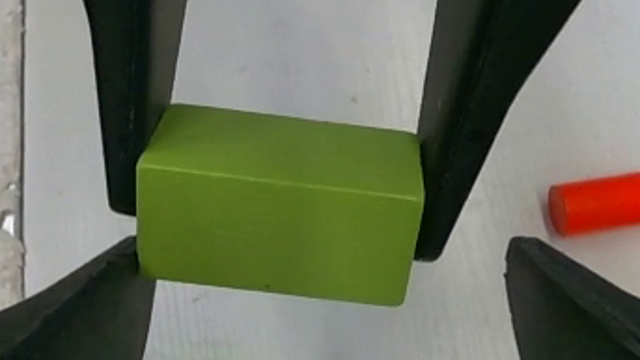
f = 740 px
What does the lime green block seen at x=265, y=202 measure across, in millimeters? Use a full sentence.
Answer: Width-wise, the lime green block seen at x=265, y=202 comes in at 35 millimeters.
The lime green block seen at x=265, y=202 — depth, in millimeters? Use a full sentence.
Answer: The camera sees the lime green block seen at x=265, y=202 at a depth of 135 millimeters.
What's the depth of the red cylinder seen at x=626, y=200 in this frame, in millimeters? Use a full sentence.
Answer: The distance from the camera to the red cylinder seen at x=626, y=200 is 327 millimeters.
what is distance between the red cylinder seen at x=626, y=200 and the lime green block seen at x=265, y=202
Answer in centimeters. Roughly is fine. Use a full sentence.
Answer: The segment joining the red cylinder seen at x=626, y=200 and the lime green block seen at x=265, y=202 has a length of 24 centimeters.
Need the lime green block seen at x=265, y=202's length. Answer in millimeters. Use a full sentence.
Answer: In real life, the lime green block seen at x=265, y=202 is about 52 millimeters long.
